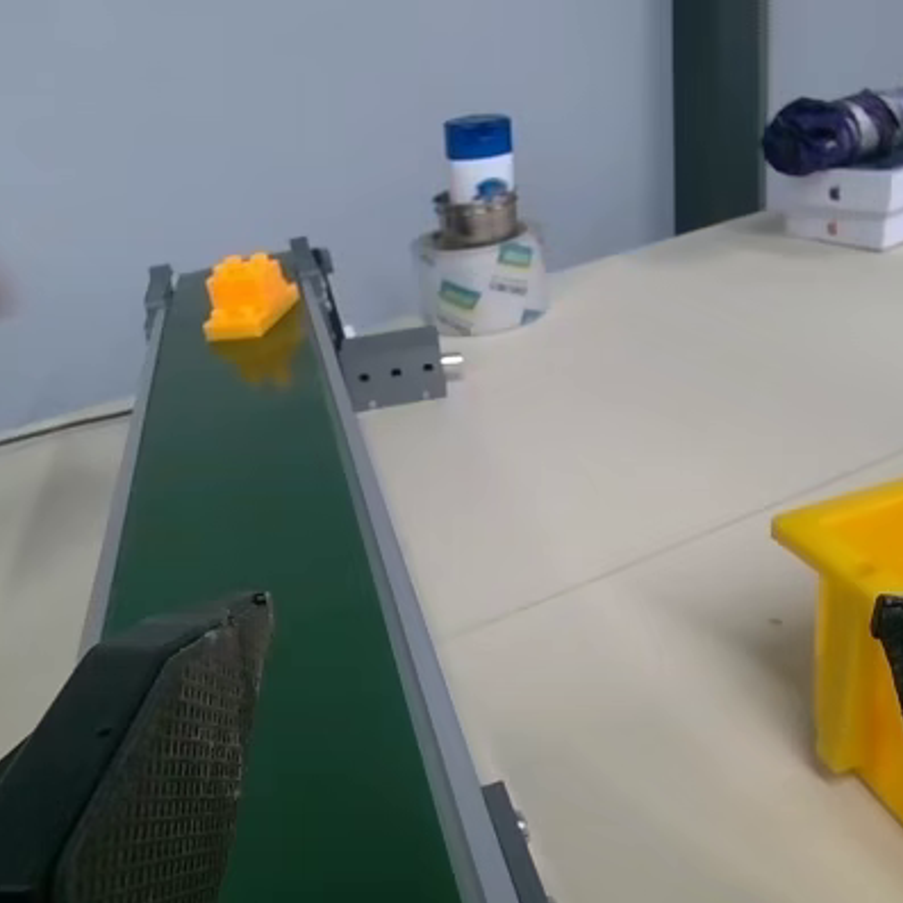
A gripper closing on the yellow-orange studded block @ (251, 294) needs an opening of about 49 mm.
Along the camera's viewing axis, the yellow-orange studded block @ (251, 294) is 473 mm out.
